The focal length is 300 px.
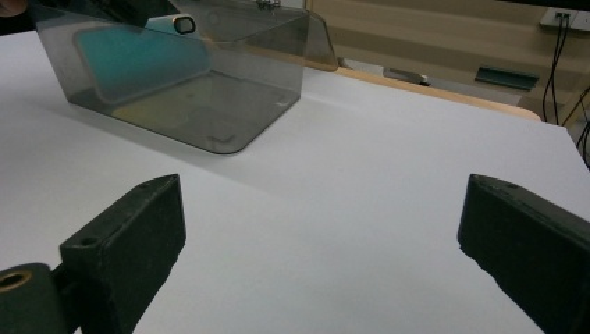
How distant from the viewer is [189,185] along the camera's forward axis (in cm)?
23.5

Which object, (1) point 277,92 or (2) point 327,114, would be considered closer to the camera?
(1) point 277,92

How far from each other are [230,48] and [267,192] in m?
0.110

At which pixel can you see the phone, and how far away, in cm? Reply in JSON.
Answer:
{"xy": [141, 63], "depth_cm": 24.5}

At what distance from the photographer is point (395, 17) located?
127.2 centimetres

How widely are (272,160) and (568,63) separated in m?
1.367

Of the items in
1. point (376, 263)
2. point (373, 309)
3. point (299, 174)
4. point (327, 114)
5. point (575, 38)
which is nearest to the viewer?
point (373, 309)

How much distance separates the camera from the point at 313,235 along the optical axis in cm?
20.4

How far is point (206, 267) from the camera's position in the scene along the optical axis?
0.587 feet

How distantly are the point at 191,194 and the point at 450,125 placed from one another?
0.292 m

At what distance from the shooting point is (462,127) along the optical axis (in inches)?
13.66

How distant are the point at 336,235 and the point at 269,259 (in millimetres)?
49

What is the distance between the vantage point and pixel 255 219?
0.697 ft

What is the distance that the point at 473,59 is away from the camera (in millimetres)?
1226

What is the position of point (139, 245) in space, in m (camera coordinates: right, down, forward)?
(-0.036, 0.018, 0.071)

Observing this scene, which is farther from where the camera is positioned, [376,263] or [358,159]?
[358,159]

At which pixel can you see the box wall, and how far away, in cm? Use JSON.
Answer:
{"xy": [230, 105], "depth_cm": 24.3}

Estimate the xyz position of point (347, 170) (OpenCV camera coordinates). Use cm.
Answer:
(4.7, 0.2, 26.6)

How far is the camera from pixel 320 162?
0.273 metres
